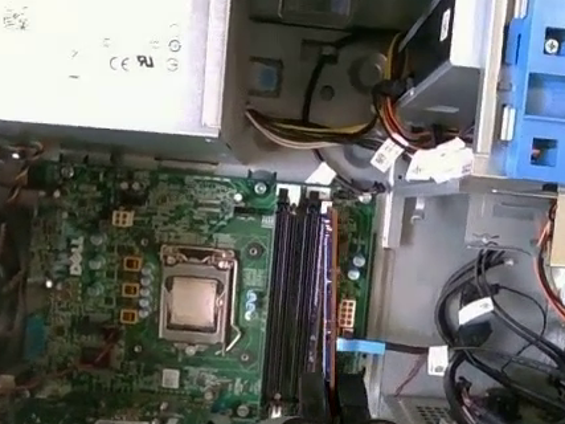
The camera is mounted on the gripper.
[request] Length of the straight line joining point column 170, row 195 and point column 109, row 217? [inches]
[reply] A string stretched from point column 170, row 195 to point column 109, row 217 would measure 1.8 inches.
[request] Length of the straight line joining point column 191, row 13 and point column 339, row 56? [inches]
[reply] A string stretched from point column 191, row 13 to point column 339, row 56 would measure 6.8 inches.
[request] Length of the straight line joining point column 81, row 0 and point column 396, row 60? [inches]
[reply] A string stretched from point column 81, row 0 to point column 396, row 60 would measure 7.3 inches.
[request] Which is at a greater distance from the camera, point column 109, row 217 or point column 81, row 0?
[reply] Out of point column 109, row 217 and point column 81, row 0, the one further from the camera is point column 109, row 217.
